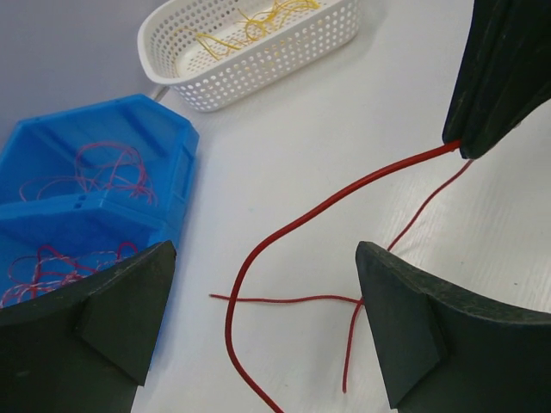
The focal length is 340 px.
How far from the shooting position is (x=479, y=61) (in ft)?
0.373

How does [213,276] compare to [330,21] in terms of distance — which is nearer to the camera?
[213,276]

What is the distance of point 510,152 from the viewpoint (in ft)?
1.171

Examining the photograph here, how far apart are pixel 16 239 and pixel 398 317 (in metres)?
0.484

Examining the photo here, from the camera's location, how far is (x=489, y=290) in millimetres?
300

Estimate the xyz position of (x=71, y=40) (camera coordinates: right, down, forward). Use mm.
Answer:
(-304, -250, 489)

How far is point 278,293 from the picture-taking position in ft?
1.166

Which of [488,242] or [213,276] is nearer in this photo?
[488,242]

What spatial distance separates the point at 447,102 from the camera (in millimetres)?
411

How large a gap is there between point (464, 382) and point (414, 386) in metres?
0.026

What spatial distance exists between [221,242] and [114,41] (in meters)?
0.392

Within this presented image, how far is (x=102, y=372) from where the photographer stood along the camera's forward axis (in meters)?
0.090

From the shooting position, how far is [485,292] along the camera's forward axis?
301mm

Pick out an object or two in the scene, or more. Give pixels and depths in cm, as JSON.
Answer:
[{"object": "blue bin", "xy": [168, 210], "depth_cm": 38.7}, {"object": "white basket", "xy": [275, 60], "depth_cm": 47.5}]

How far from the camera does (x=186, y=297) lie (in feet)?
1.262

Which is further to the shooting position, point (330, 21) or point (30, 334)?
point (330, 21)

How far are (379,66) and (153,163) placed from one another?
14.04 inches

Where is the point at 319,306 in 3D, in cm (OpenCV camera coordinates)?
(4.2, 9.5, 33.7)
